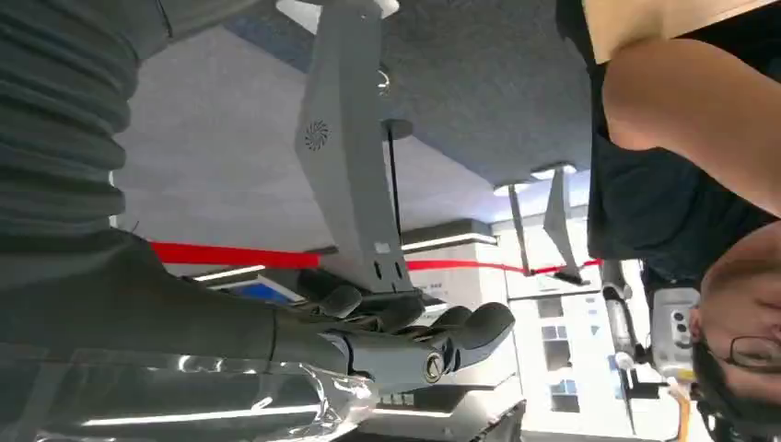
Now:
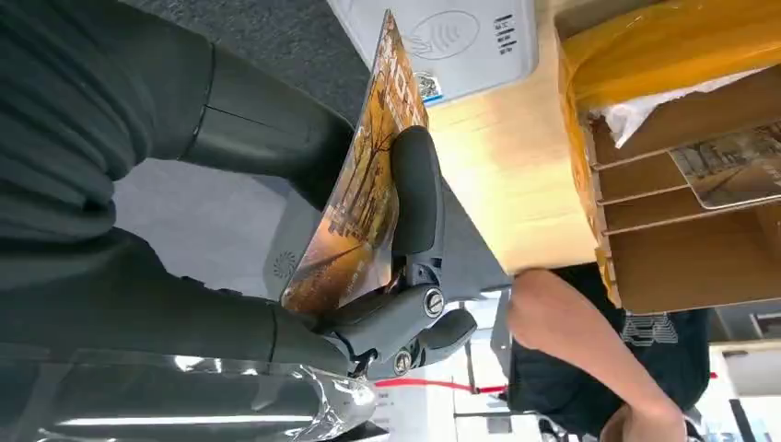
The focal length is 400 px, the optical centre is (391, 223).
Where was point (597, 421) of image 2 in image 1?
[706, 255]
